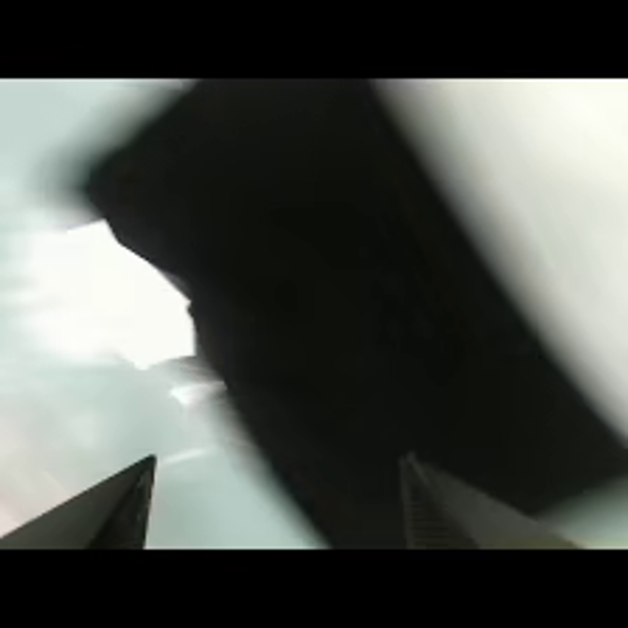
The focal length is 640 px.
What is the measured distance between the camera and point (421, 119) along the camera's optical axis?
293 millimetres

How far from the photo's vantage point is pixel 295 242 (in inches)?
13.55

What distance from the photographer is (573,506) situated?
30.3 centimetres

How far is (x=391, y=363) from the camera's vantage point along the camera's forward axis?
33.3 cm

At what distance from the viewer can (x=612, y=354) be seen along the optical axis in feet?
0.907

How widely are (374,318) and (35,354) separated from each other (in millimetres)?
288

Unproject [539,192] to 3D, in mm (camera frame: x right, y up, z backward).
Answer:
(114, 67, -275)

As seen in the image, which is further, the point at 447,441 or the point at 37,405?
the point at 37,405

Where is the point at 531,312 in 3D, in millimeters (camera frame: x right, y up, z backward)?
(116, 16, -289)

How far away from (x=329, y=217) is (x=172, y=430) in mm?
191

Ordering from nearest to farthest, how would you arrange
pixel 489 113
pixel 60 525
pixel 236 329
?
pixel 60 525 → pixel 489 113 → pixel 236 329

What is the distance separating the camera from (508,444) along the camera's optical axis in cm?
31.2

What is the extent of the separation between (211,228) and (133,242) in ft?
0.213

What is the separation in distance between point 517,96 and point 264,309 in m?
0.167

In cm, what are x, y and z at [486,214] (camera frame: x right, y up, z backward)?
(9.6, 6.0, -28.9)

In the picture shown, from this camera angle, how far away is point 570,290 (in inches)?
10.95

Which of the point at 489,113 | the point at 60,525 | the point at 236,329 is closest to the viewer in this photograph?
the point at 60,525

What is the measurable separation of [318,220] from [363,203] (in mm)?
27

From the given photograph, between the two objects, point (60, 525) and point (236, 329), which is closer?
point (60, 525)

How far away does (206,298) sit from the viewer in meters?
0.388

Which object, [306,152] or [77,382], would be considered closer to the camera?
[306,152]

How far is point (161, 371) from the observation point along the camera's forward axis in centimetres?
42.8
